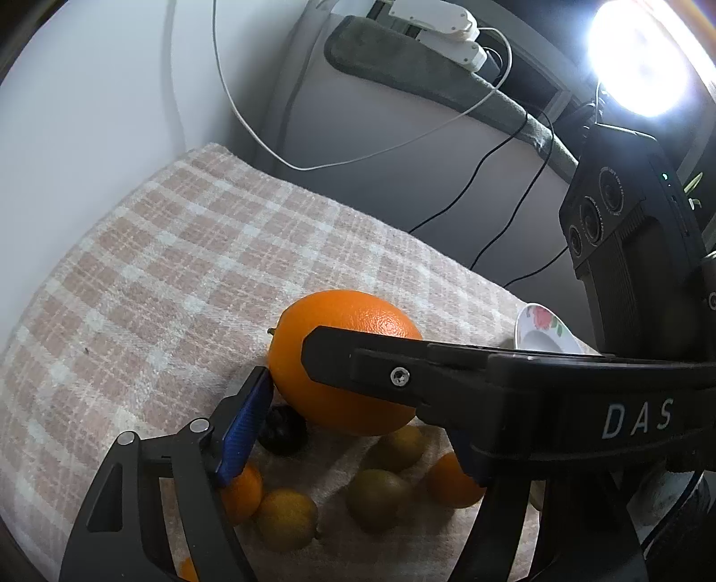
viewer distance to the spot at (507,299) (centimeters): 29.4
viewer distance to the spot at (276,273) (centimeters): 17.9
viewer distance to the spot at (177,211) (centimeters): 17.1
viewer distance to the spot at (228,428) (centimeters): 7.2
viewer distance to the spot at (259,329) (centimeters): 15.1
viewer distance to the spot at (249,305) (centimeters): 15.7
